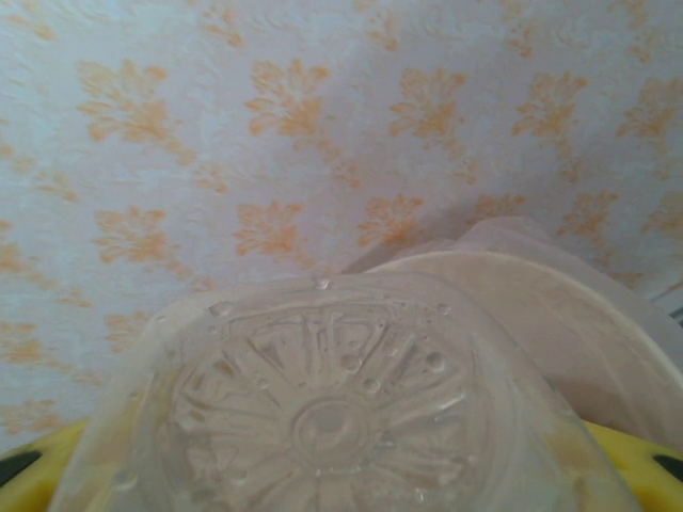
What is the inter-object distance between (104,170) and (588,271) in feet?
0.917

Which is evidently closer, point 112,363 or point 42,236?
point 42,236

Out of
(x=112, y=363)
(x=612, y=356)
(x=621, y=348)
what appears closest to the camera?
(x=621, y=348)

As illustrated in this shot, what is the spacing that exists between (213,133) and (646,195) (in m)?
0.371

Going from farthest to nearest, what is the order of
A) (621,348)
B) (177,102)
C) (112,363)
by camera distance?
(112,363) → (177,102) → (621,348)

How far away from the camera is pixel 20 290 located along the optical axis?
0.295 meters

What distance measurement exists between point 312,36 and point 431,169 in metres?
0.125

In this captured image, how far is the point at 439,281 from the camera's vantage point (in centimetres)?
27.8

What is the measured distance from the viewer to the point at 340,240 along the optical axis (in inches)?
13.03

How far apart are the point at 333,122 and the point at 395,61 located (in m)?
0.053

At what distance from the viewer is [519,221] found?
0.358 m

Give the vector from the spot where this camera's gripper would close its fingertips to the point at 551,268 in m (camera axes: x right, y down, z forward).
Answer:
(0.102, -0.027, 0.114)

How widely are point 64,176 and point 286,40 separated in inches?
6.29

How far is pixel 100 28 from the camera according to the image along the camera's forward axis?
216 mm

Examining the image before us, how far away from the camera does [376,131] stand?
0.283 meters

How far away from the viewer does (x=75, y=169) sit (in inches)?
10.02

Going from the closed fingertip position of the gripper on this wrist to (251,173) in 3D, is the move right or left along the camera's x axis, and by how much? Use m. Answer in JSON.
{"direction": "left", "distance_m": 0.064}

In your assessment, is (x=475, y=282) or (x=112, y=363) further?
(x=112, y=363)

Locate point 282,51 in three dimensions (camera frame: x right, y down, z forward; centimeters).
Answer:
(-3.7, -11.7, 24.1)

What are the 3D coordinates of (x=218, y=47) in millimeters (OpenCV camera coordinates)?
(-72, -115, 233)

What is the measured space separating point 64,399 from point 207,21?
0.341 m

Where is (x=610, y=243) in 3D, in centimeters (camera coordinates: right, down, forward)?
(25.6, -0.9, 40.0)

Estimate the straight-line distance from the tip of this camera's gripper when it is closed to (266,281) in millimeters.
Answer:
254

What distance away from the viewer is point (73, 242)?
282mm

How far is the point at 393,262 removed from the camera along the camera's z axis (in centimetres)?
28.0

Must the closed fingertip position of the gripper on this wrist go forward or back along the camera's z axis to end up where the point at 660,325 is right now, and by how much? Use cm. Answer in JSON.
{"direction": "forward", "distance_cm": 7.1}

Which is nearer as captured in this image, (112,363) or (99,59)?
(99,59)
